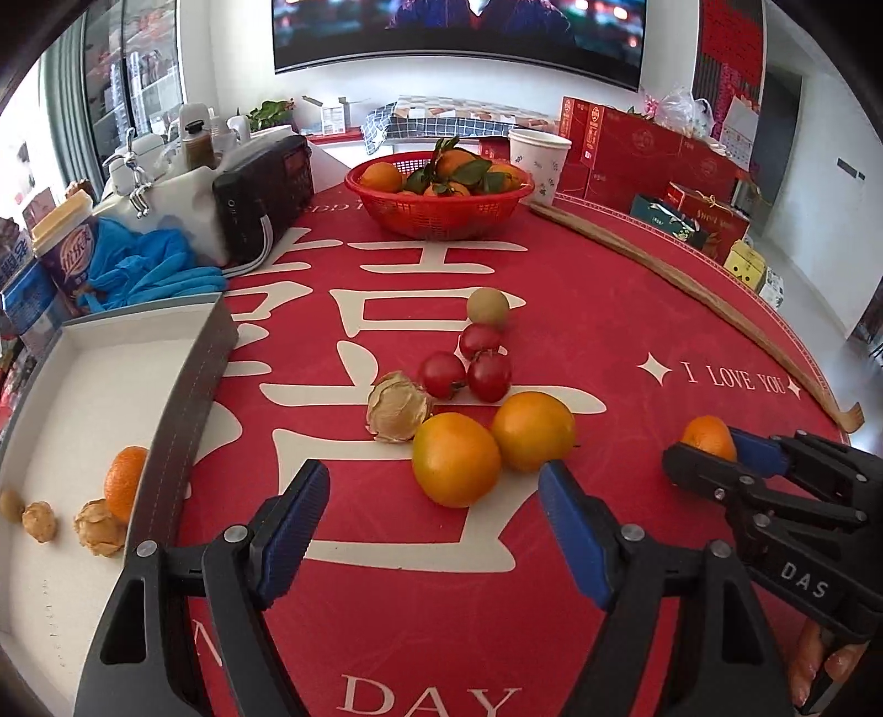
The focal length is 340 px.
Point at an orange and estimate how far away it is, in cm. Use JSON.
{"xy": [456, 459], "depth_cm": 11.9}
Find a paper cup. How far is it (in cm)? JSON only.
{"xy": [539, 160], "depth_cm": 29.3}
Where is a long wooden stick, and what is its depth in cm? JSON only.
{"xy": [678, 278], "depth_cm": 24.8}
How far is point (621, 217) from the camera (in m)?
0.354
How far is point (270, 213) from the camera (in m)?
0.248
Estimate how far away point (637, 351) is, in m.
0.195
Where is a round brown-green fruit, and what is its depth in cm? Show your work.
Location: (487, 308)
Edge pixels: (467, 301), (509, 312)
Apparent size = √((509 - 467)² + (312 - 301)²) = 43 px
Real size ≈ 2.5 cm
Depth = focal length × real size / apparent size = 340 × 2.5 / 43 = 19.8 cm
